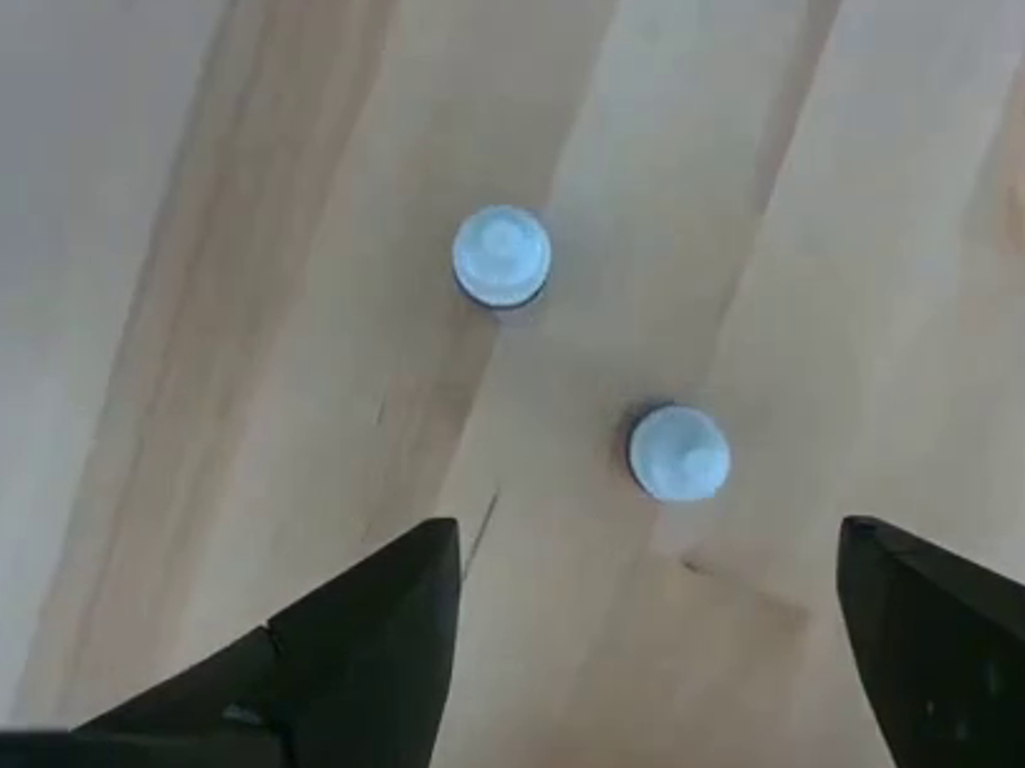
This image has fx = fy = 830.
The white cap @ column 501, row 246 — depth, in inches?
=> 5.3 in
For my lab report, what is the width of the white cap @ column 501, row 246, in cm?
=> 1.6 cm
